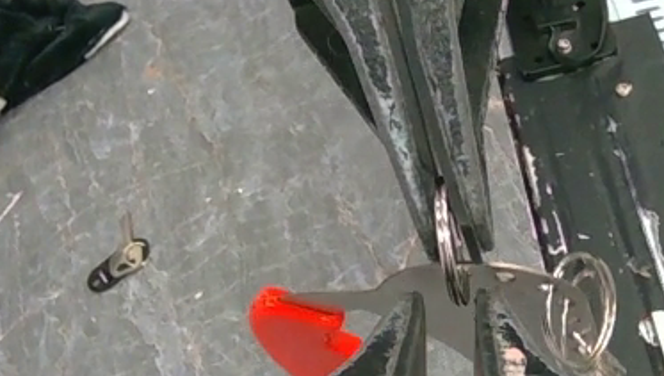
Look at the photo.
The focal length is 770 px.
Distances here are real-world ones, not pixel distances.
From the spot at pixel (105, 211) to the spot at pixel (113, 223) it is 1.4 cm.
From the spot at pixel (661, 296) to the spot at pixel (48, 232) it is 42.8 cm.
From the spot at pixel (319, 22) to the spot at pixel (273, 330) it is 7.1 cm.
